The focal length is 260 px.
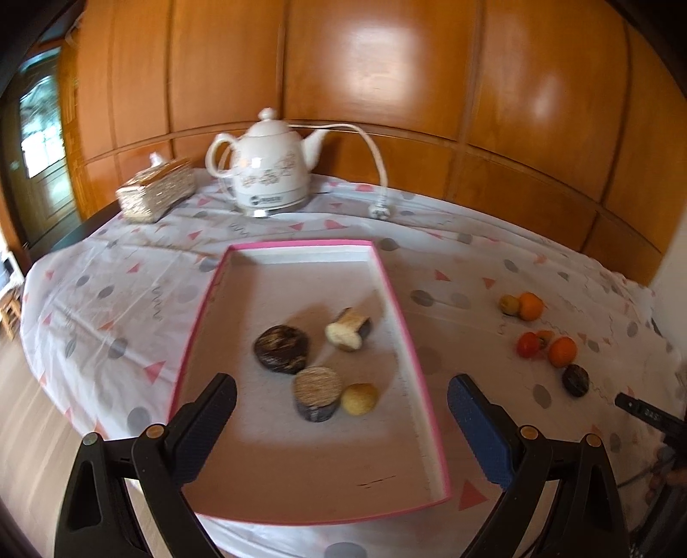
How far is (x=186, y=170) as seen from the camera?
482mm

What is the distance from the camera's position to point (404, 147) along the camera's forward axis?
450mm

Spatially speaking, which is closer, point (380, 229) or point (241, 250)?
point (241, 250)

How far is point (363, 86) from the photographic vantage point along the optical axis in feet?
1.270

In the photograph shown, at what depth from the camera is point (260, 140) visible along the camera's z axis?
1.215ft

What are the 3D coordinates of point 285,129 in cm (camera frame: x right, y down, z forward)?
(-9.8, -29.5, 38.5)

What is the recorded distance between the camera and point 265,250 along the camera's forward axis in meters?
0.318

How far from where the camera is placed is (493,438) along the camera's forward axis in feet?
0.214

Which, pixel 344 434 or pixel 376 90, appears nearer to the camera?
pixel 344 434

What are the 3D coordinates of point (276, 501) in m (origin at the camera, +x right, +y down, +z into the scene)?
(-0.043, 0.136, 0.134)

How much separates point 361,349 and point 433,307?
0.106 metres

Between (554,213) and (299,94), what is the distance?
60.5 cm

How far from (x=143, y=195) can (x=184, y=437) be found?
1.768 feet

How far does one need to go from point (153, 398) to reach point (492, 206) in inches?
24.92

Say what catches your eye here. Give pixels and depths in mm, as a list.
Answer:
- brown cut cylinder [317, 393]: 174 mm
- dark round fruit [281, 347]: 203 mm
- white teapot-shaped kettle [269, 172]: 391 mm
- woven tissue box [156, 193]: 418 mm
- pink-rimmed shallow box [399, 318]: 231 mm
- small yellow ball [360, 399]: 180 mm

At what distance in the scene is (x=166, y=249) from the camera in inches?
13.91

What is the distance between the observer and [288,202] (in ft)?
1.456

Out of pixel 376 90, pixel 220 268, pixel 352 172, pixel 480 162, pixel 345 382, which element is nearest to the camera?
pixel 345 382
